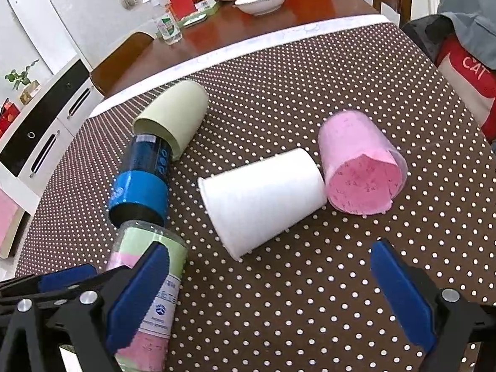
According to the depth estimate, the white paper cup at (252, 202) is 181 millimeters from the camera.
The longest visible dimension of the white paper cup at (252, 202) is 86 millimeters.
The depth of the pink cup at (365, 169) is 181 millimeters.
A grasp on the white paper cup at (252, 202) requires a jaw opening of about 57 millimeters.
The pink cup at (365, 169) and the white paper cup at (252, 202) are 85 millimeters apart.
